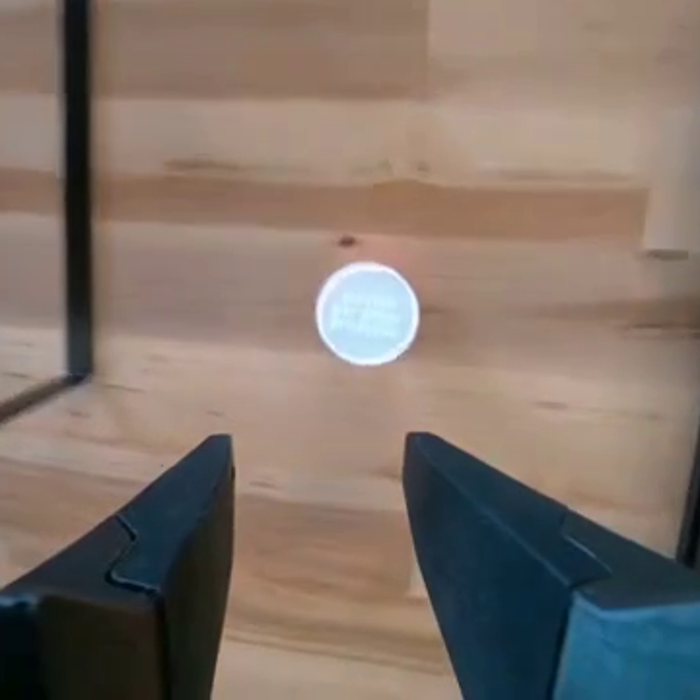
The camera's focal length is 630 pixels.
The lateral correction needed for the pink bottle at pixel (368, 314) is to the right.
The vertical component of the pink bottle at pixel (368, 314)'s offset from the gripper axis, in the wrist image, is 7mm up.
Depth-wise, along the approach, the pink bottle at pixel (368, 314) lies in front of the fingers by 64mm.
